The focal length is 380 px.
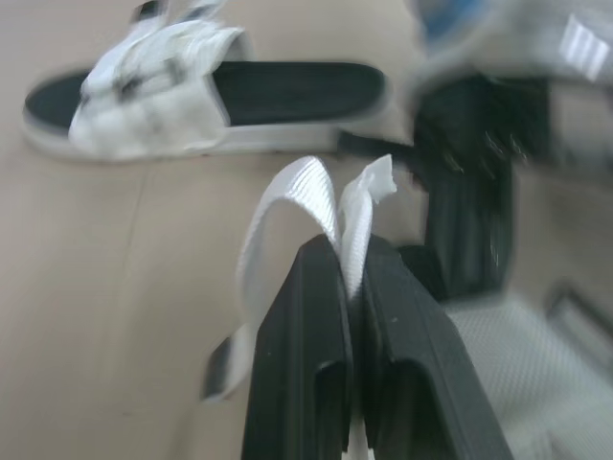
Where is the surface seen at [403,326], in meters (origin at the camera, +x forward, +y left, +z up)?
(0.061, -0.016, -0.016)

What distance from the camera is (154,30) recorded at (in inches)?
9.47

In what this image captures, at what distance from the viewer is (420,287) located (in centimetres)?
6.8

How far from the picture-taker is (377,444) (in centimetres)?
6.5

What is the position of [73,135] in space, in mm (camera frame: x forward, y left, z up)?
(229, 142, 57)

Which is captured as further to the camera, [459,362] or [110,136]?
[110,136]

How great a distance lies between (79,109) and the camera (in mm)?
229

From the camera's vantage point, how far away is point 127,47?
9.13 inches

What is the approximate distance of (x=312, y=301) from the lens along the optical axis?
6.3 cm

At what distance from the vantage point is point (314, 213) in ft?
0.271

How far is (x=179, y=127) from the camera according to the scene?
0.230m

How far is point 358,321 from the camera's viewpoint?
0.227ft

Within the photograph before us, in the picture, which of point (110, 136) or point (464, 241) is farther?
point (110, 136)

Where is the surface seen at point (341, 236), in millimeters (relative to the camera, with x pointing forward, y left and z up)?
(79, -7, -1)

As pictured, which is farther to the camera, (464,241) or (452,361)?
(464,241)

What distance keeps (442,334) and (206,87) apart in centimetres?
20.0

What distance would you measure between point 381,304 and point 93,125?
0.227 metres

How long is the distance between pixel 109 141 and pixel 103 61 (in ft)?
0.163

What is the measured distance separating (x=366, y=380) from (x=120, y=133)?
0.732 ft

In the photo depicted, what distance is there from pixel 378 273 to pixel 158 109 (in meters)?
0.201

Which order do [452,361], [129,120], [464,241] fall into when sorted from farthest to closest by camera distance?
[129,120] → [464,241] → [452,361]

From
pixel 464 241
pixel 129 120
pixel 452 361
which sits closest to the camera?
pixel 452 361
